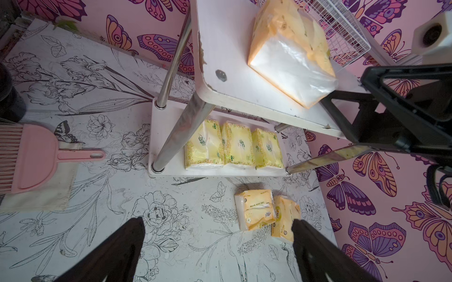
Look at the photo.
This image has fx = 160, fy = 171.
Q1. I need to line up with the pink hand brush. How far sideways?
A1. Best guess: 356 millimetres to the left.

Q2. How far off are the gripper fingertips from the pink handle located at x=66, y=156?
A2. The gap is 395 millimetres.

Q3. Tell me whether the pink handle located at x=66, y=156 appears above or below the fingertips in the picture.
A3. The pink handle located at x=66, y=156 appears above the fingertips in the picture.

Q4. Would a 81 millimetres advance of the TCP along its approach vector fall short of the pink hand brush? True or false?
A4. True.

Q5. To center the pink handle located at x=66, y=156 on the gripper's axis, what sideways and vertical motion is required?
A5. It's 317 millimetres to the left and 93 millimetres down.

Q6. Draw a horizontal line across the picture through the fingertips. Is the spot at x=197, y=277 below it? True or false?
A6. True.

